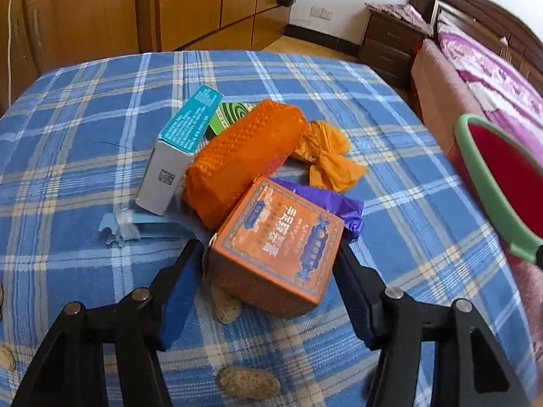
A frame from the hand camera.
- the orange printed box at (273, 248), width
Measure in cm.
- Roughly 4.7 cm.
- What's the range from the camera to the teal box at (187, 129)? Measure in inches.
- Roughly 4.8 in.
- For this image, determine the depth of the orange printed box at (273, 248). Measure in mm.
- Roughly 94 mm.
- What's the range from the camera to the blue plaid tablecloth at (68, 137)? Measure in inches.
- Roughly 7.2 in.
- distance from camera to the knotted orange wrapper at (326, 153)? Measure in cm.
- Roughly 18.9 cm.
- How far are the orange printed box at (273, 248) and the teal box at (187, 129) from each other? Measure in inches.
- Roughly 2.9 in.
